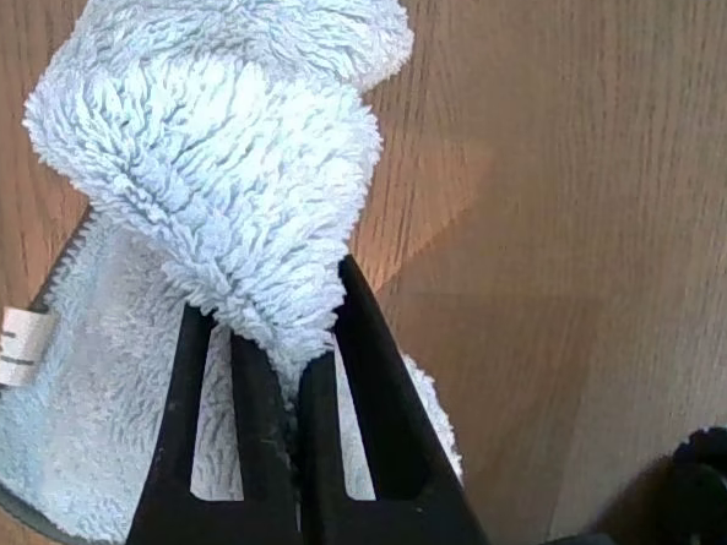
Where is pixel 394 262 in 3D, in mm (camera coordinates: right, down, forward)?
(16, -6, 496)

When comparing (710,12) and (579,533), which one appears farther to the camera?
(579,533)

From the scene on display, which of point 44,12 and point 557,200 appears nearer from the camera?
point 44,12

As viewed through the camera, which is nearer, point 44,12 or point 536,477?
point 44,12

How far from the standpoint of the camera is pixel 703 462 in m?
0.548

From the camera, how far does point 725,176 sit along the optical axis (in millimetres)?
507

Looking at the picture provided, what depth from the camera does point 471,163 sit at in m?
0.480

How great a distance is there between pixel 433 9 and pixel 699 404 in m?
0.316

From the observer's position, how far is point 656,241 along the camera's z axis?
518 mm

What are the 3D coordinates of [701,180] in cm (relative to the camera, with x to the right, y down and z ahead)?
(19.0, -5.3, 50.7)

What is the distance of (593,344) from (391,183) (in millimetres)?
172

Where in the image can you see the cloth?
(216, 150)

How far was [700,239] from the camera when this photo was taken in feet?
1.710

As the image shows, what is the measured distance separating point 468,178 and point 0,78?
27.0cm

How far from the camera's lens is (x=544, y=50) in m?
0.463

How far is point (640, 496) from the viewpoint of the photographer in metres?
0.595

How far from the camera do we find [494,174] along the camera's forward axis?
1.591 feet

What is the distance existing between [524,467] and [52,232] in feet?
1.154
